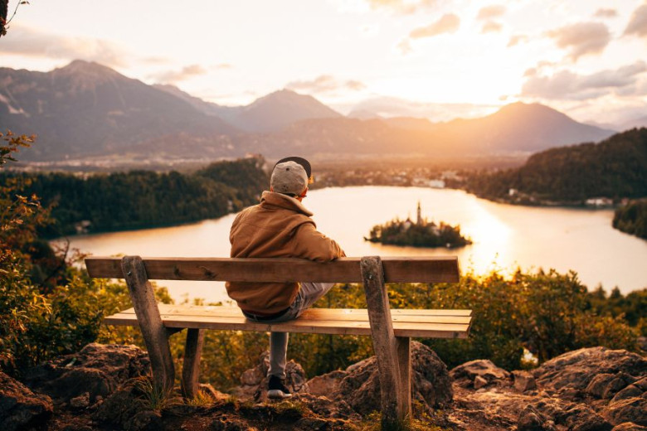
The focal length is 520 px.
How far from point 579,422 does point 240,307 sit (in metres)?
2.80

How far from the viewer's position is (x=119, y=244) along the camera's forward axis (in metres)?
75.6

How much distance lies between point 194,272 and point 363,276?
128cm

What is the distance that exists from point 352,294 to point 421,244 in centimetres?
6024

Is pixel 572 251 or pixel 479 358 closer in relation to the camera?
pixel 479 358

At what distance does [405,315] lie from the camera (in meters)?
4.04

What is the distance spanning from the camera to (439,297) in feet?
29.9

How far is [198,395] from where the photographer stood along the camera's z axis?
4391mm

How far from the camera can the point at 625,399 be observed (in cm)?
442

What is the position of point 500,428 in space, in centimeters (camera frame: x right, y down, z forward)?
(142, 171, 415)

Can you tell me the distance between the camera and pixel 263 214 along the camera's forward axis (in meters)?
3.93

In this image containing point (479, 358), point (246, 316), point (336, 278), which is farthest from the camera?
point (479, 358)

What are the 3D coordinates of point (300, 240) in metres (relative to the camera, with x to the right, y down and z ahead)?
(-0.16, 0.18, 3.63)

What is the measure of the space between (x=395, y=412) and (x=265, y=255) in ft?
4.79

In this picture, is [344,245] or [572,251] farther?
[572,251]

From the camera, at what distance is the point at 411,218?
258 ft

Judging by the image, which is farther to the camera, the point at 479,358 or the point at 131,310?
the point at 479,358

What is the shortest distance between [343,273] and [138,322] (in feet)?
6.16

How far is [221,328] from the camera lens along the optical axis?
4090mm

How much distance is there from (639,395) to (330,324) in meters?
2.81

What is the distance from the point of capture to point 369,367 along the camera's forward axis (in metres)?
4.68

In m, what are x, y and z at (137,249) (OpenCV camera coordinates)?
(-24.49, 4.53, 68.00)

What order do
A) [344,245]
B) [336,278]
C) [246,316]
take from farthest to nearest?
[344,245], [246,316], [336,278]
